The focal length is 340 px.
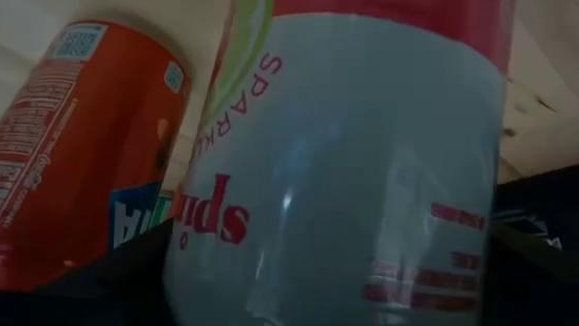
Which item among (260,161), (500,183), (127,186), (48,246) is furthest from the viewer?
(500,183)

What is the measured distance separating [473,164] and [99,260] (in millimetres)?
75

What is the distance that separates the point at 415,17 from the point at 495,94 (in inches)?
0.94

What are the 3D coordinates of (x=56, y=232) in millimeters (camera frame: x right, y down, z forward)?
(-74, 22, 106)

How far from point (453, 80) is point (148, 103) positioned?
11.7 centimetres

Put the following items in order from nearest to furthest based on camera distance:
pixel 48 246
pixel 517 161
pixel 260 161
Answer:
pixel 260 161 < pixel 48 246 < pixel 517 161

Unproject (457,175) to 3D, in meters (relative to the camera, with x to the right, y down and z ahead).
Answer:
(0.031, 0.002, 0.063)

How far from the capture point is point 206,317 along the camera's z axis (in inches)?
2.40

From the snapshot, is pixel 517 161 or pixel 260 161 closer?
pixel 260 161

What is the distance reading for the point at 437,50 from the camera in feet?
0.202

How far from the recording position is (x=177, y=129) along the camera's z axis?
15.6cm

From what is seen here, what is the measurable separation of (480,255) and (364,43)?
46mm

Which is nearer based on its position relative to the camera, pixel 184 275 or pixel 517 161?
pixel 184 275

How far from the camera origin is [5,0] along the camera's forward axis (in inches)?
5.82

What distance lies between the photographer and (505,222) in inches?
9.75

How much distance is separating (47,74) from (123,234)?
69mm

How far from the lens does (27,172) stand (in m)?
0.108

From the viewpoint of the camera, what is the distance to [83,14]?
150mm

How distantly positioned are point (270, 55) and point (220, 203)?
0.029 m

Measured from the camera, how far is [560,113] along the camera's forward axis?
172 millimetres

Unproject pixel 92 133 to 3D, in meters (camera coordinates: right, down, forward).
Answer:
(-0.072, -0.011, 0.120)

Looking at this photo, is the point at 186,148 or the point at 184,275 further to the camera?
the point at 186,148

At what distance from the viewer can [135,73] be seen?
13.6 cm
